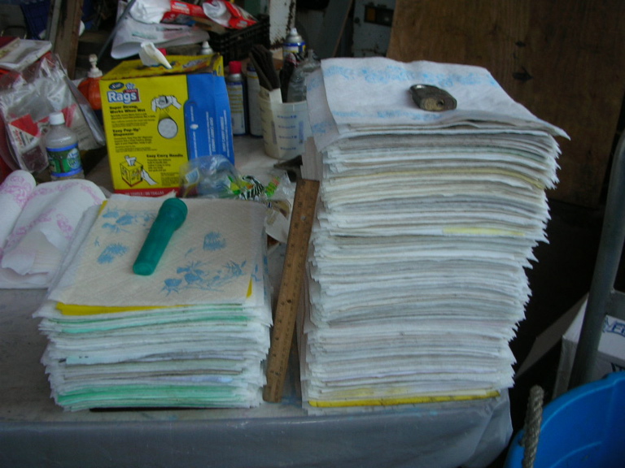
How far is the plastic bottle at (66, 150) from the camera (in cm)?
148.8
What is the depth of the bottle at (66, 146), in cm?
148.8
